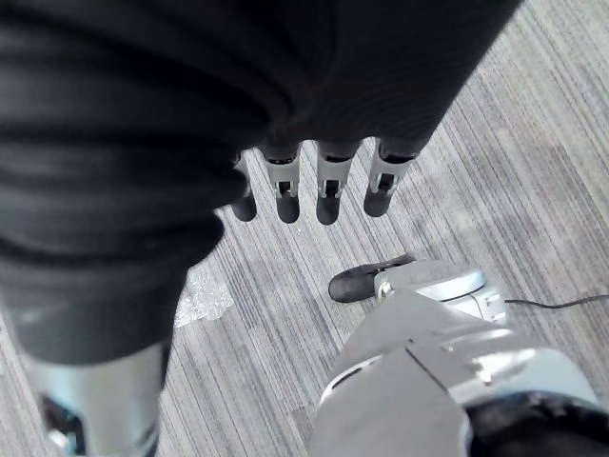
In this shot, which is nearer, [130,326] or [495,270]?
[130,326]

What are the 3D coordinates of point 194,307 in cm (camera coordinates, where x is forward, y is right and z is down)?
(63.9, -20.3, 13.7)

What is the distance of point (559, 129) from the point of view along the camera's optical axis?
0.518 meters

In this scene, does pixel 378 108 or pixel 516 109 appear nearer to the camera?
pixel 378 108

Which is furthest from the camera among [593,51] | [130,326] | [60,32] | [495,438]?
[593,51]

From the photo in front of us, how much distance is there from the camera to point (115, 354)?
69 mm

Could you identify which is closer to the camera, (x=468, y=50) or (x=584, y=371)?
(x=468, y=50)

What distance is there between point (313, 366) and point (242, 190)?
602 millimetres

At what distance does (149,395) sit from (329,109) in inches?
3.73

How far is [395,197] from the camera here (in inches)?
22.47

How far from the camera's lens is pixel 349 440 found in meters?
0.128

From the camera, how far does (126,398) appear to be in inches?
3.37

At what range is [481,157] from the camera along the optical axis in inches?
21.37

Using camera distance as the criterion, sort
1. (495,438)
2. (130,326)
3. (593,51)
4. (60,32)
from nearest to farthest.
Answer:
(60,32)
(130,326)
(495,438)
(593,51)

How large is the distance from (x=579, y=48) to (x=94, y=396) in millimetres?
797

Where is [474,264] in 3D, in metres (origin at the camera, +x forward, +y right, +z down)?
(0.551, 0.337, 0.038)

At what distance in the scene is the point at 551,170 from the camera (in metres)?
0.524

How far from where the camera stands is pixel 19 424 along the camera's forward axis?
69.5 centimetres

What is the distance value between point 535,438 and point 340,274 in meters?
0.483

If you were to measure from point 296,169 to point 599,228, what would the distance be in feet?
2.082

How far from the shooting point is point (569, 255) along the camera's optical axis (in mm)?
525

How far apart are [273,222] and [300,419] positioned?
1.344ft

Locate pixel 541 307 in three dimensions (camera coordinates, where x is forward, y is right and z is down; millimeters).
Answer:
(537, 451, 115)
